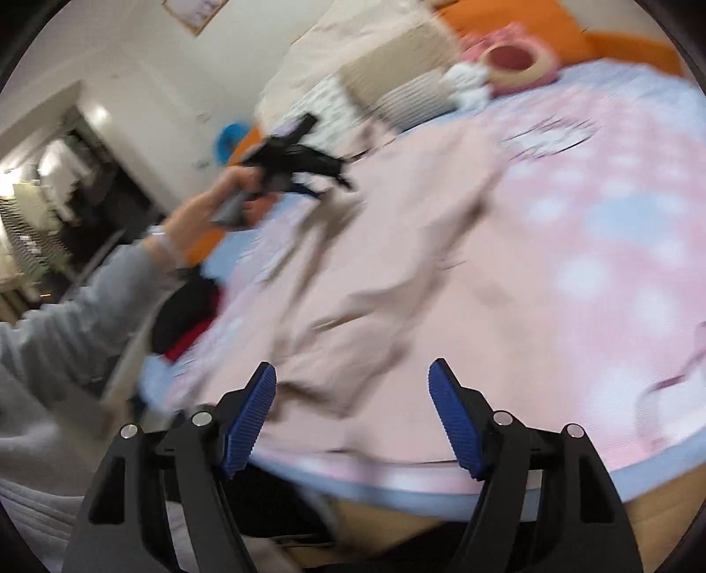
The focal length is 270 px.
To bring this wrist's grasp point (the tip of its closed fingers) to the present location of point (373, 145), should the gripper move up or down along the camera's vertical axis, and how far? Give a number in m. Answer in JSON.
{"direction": "up", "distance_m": 0.479}

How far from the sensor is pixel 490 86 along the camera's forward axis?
52.9 centimetres

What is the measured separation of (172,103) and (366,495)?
2.240 metres

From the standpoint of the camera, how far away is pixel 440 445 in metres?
0.148

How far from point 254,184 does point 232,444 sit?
10.90 inches

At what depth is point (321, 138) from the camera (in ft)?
2.770

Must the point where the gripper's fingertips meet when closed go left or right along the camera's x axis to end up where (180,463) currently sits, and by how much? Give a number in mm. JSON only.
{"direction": "left", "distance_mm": 47}

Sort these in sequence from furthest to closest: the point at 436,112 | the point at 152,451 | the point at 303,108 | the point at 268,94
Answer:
the point at 268,94
the point at 303,108
the point at 436,112
the point at 152,451

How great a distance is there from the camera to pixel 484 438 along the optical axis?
0.065 meters

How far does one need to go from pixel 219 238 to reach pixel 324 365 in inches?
53.86

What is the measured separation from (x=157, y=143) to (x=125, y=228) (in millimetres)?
1605

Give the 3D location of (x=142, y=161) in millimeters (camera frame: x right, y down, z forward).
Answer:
(-1347, -833, 1204)

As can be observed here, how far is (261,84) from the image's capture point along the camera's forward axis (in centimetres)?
112.4

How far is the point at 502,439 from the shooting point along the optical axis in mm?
61

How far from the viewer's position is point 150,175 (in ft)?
4.246

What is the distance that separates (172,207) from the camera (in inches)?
58.54

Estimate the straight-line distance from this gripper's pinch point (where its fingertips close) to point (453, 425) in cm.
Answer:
5.9

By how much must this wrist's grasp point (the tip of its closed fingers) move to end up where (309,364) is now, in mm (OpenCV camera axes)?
(-32, 16, 59)

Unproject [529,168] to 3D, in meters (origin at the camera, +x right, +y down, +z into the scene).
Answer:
(0.227, -0.159, 0.270)

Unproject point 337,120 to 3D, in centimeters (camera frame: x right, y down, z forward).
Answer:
(-5.4, -58.8, 80.7)

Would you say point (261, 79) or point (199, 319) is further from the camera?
point (261, 79)

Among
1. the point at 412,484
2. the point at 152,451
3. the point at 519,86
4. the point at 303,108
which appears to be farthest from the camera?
the point at 303,108

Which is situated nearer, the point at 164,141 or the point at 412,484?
the point at 412,484

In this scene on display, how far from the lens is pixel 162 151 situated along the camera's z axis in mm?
1291

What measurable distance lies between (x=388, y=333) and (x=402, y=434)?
0.247ft

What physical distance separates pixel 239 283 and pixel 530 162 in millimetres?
750

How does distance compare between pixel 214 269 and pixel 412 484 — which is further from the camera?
pixel 214 269
